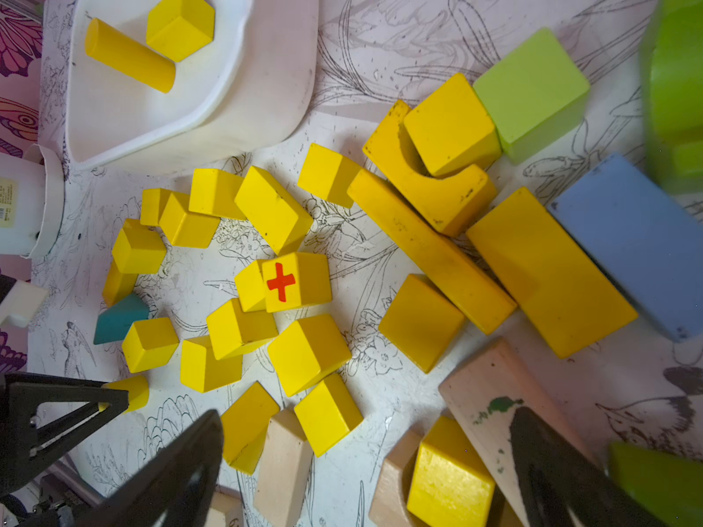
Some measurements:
In terms of distance from the viewer, the yellow square block at [327, 412] is, compared with the blue block at [687, 280], farther.
On the horizontal axis of the image, the gripper is positioned relative to the yellow square block at [327, 412] on the right.
In this photo, the way the yellow square block at [327, 412] must go, left or right, to reach the blue block at [687, 280] is right.
